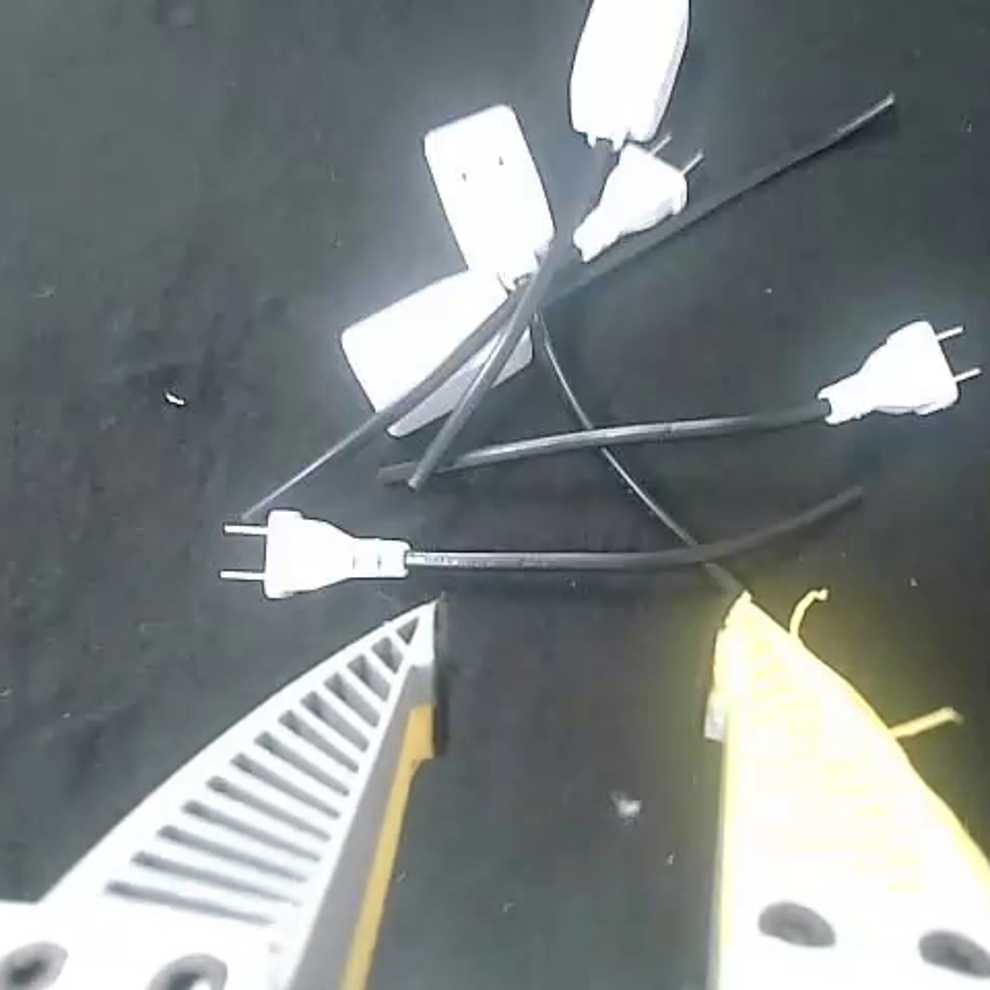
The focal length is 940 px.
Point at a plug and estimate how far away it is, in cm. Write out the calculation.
Position in the image: (908, 376)
Opposite edges: (882, 345), (910, 412)
Apparent size = √((910 − 882)² + (412 − 345)²) = 73 px
Actual size ≈ 1.9 cm
Distance = focal length × actual size / apparent size = 940 × 1.9 / 73 = 24.5 cm
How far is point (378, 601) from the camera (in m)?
0.261
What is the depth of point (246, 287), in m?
0.298
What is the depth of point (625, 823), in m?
0.235
